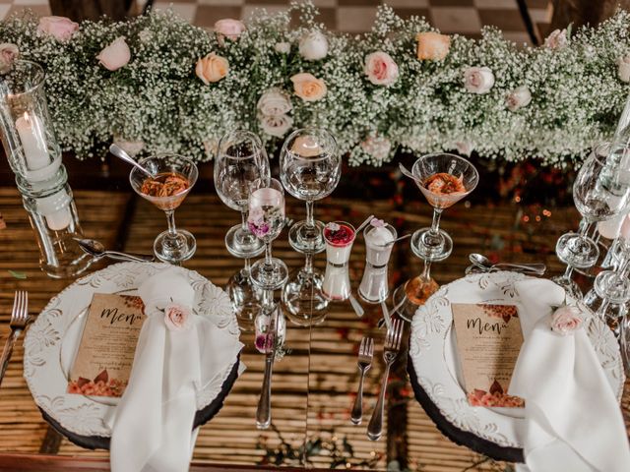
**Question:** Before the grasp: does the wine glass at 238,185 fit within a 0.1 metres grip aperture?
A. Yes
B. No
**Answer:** A

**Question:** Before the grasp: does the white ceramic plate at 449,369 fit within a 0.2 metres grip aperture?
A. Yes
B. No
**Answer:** B

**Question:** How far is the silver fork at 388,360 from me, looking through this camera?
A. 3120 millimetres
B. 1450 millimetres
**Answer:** B

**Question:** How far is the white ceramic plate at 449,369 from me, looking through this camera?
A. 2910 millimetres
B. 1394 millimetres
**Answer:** B

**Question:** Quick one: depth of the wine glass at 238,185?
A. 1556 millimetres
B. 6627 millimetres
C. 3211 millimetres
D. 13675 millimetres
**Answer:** A

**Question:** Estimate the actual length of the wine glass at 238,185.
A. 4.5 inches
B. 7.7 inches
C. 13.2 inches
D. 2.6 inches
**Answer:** B

